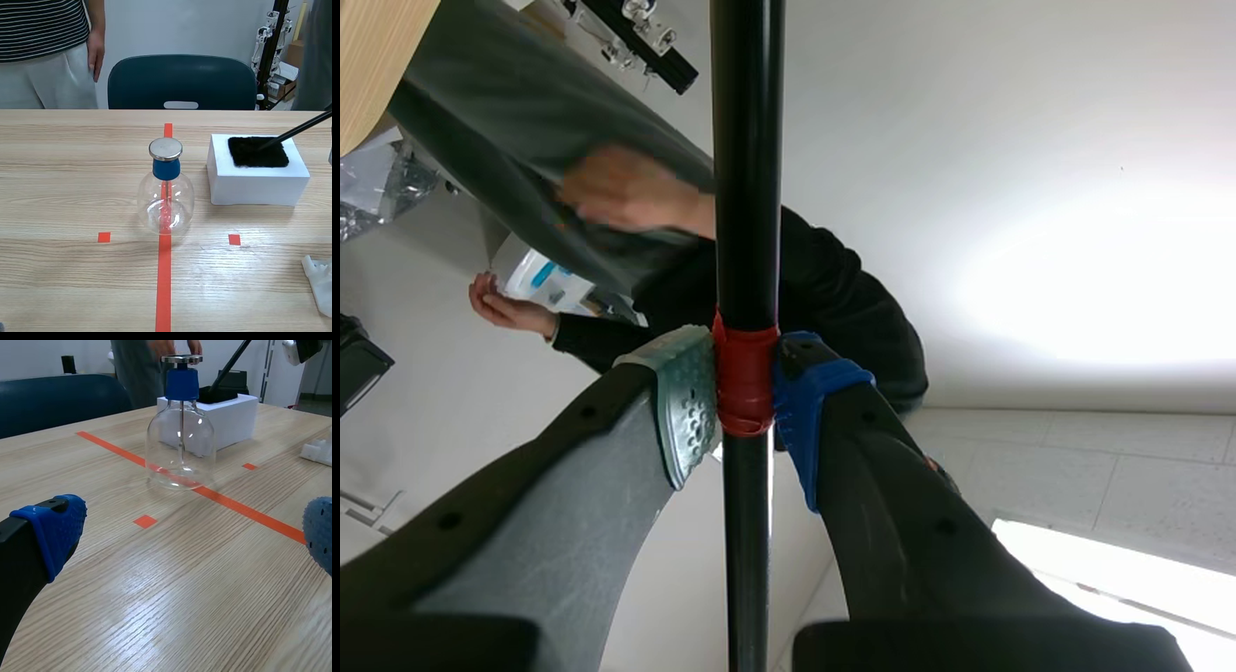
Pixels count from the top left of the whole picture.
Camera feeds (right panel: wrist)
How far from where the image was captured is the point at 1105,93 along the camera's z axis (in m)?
1.121

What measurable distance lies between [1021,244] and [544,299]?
1681mm

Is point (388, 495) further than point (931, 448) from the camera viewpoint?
No

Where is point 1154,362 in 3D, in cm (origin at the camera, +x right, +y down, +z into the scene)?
(107.2, 8.6, 161.9)

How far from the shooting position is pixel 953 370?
7.507 ft

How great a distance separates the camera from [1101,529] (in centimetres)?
164.2

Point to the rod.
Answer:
[742, 170]

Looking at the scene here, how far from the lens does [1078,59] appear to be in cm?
110.4

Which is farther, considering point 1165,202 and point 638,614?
point 638,614

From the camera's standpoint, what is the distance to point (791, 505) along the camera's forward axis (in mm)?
2548

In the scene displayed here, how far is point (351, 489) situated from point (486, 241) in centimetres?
92.3

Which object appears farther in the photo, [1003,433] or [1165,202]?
[1003,433]

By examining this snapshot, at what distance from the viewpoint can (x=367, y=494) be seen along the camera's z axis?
176.4 centimetres

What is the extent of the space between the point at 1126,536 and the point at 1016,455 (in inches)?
22.03

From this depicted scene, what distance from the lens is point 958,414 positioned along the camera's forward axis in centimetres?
253.5

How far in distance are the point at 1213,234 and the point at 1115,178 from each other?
0.246 metres

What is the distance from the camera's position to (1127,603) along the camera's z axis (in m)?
1.445

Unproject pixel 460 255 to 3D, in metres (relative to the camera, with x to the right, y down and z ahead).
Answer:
(-1.199, -0.277, 1.936)
